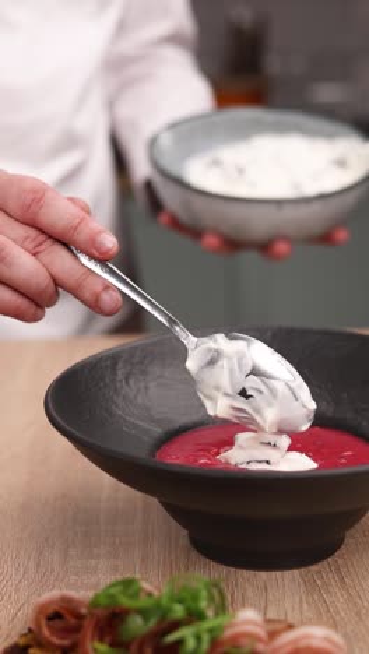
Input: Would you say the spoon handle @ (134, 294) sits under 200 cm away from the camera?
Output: yes
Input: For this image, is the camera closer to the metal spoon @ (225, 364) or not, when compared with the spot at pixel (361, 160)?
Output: yes
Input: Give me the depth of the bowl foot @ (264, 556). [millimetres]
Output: about 850 mm
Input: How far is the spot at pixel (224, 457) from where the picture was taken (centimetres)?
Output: about 86.7 cm
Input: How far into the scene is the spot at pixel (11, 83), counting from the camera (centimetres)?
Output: about 120.2 cm
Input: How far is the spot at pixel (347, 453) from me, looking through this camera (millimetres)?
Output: about 879 mm
